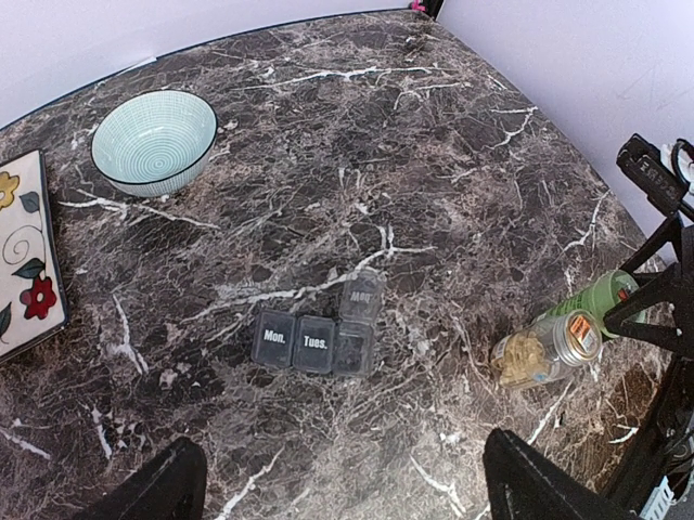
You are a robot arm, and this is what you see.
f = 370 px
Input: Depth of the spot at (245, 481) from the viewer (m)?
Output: 0.225 m
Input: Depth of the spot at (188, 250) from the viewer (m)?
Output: 0.294 m
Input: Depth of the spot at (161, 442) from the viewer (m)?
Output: 0.225 m
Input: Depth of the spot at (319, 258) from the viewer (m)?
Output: 0.314 m
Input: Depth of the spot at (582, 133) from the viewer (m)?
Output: 0.513 m
